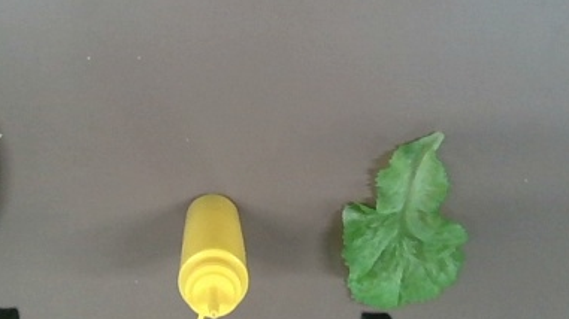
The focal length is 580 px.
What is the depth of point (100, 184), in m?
0.520
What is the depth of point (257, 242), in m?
0.536
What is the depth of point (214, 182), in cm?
52.4
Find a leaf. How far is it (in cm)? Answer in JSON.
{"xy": [400, 246], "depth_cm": 53.0}
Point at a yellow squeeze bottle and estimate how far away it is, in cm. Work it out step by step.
Location: (211, 278)
Opposite edges: (181, 291), (245, 292)
Span in pixels = √((245 - 181)² + (292 - 291)²) = 64 px
Actual span ≈ 4.3 cm
Depth = focal length · actual span / span in pixels = 580 · 4.3 / 64 = 39.0 cm
